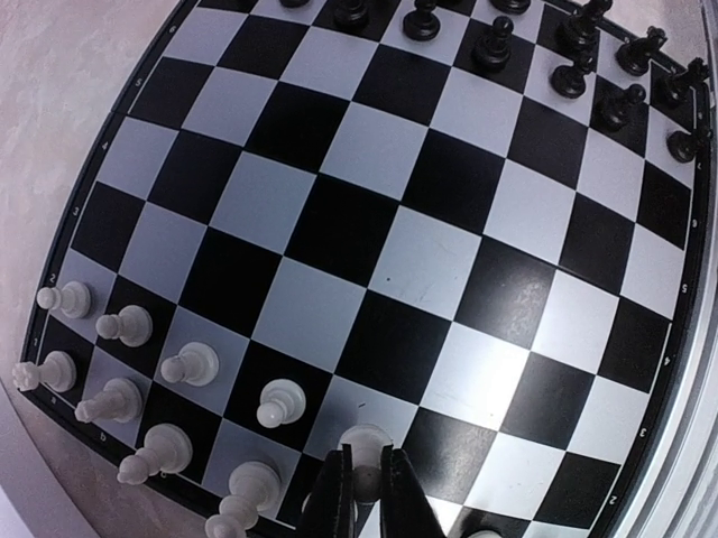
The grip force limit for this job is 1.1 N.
Q: How far is the spot at pixel [670, 456] from where the picture was taken?
A: approximately 138 millimeters
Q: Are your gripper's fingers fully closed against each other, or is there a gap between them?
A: There is a gap between my fingers, so they are not fully closed.
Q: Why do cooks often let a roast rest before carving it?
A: Resting helps the meat keep more of its juices when it is cut.
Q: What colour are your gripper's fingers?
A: My gripper's fingers are black.
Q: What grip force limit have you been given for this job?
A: The grip force limit is 1.1 N.
Q: Estimate the distance between the camera and the spot at pixel [224, 341].
A: approximately 135 millimeters
Q: Looking at this photo, what's the depth of the spot at pixel [399, 146]?
A: approximately 141 millimeters
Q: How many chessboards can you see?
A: One chessboard
Q: Seen from the camera, which is farther off, the white pawn seen at [369, 441] or the board seen at [370, 147]?
A: the board
